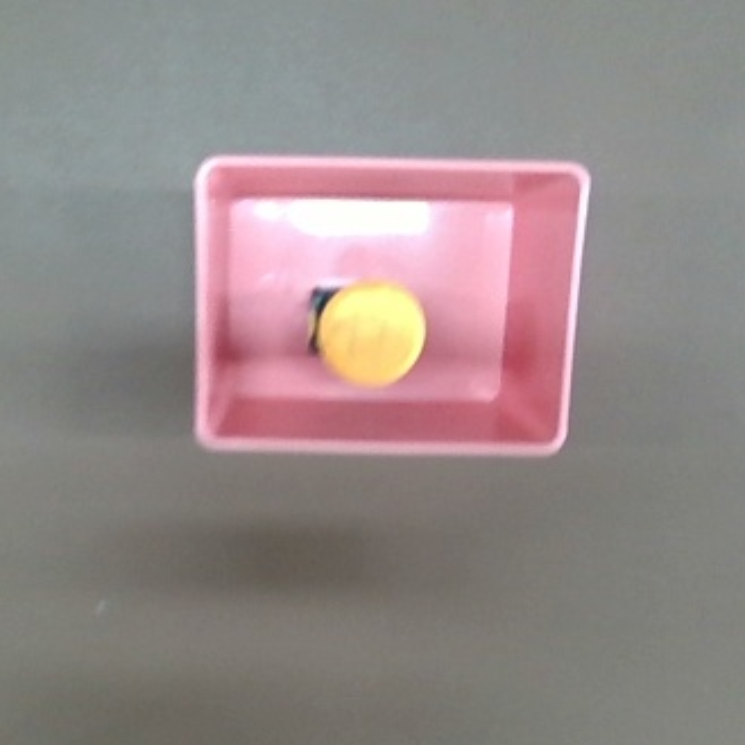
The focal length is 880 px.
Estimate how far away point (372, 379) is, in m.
0.32
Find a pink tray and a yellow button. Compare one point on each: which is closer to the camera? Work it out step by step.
Pink tray: pixel (476, 238), depth ≈ 39.1 cm
Yellow button: pixel (372, 320), depth ≈ 31.9 cm
Compare the depths: 31.9 < 39.1
Closer: yellow button
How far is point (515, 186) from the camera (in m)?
0.36
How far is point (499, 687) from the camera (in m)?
0.44
